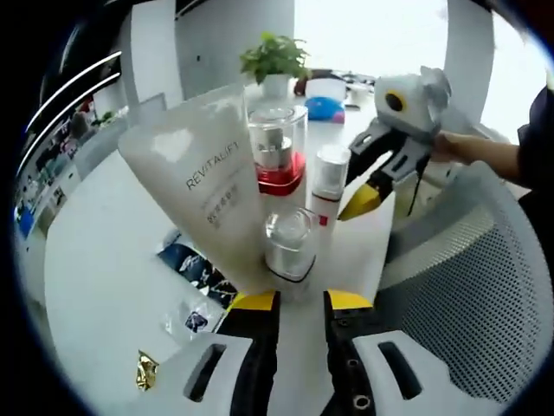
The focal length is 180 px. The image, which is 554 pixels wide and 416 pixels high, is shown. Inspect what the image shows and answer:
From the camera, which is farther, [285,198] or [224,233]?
[285,198]

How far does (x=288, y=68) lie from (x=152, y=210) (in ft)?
2.608

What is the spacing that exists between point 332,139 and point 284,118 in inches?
14.87

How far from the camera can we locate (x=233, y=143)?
7.1 centimetres

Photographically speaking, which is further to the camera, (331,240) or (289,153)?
(331,240)

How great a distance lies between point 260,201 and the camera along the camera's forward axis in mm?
102

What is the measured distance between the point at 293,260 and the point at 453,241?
0.176 metres

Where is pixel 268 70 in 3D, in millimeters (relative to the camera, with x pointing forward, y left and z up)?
(640, 123, 645)

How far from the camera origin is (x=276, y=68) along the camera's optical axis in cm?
63.5

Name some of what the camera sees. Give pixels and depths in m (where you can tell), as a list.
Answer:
- red-collared pump bottle [277,147]: 0.099 m
- small clear-capped bottle [291,247]
- potted plant [275,61]: 0.605 m
- white table [95,260]
- small gold packet [144,377]
- slim white bottle [327,199]

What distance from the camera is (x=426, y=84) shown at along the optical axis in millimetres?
108

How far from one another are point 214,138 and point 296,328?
6.90 inches

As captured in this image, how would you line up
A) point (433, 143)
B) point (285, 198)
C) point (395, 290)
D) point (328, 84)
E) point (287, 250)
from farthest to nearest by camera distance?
1. point (328, 84)
2. point (395, 290)
3. point (433, 143)
4. point (285, 198)
5. point (287, 250)

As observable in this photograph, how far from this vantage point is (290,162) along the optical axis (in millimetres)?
110

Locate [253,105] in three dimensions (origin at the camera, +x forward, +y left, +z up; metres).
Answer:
(0.684, 0.185, 0.469)

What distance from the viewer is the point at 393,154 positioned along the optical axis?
180mm

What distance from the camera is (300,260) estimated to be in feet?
0.320

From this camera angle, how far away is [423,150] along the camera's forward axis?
0.152 metres
